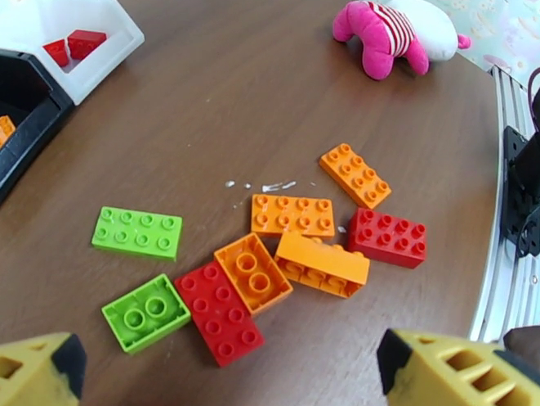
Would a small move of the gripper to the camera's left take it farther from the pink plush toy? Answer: Yes.
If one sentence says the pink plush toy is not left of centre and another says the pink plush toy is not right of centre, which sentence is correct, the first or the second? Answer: The first.
